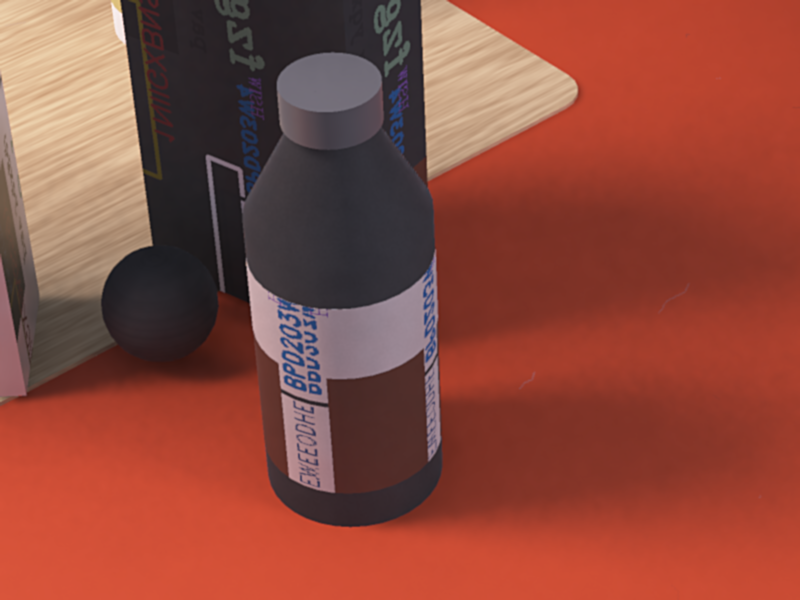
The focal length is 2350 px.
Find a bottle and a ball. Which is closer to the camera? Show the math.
Bottle: at (344, 303), depth ~ 68.6 cm
Ball: at (159, 303), depth ~ 78.1 cm
Depths: 68.6 < 78.1
Answer: bottle
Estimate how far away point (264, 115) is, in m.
0.767
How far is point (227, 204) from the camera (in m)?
0.805
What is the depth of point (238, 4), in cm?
74.5
